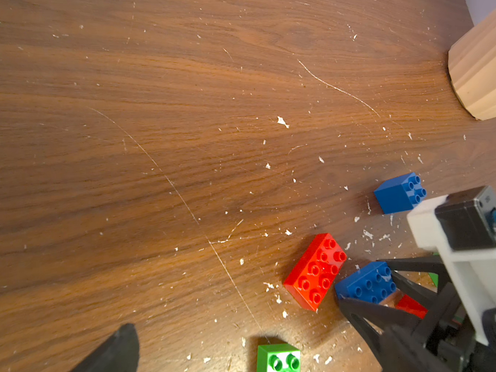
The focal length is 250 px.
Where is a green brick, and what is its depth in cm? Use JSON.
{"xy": [277, 356], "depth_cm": 19.9}
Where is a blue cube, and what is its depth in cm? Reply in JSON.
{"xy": [399, 194], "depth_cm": 28.6}
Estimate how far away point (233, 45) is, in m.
0.27
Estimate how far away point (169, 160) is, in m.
0.21
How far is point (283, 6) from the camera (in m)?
0.31
